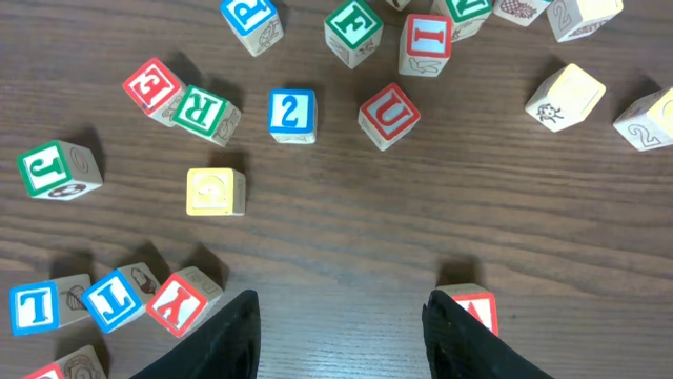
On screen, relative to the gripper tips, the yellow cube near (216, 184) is higher.
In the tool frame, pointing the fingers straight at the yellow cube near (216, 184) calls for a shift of 7.9cm left and 2.2cm down.
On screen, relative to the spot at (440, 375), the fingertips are higher.
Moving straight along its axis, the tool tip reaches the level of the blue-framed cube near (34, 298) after 9.1cm.
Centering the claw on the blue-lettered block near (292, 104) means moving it 3.0cm left and 2.3cm up.
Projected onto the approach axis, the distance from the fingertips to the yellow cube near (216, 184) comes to 12.9cm.
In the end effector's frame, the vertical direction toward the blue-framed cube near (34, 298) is down.
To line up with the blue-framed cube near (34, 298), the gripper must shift left.
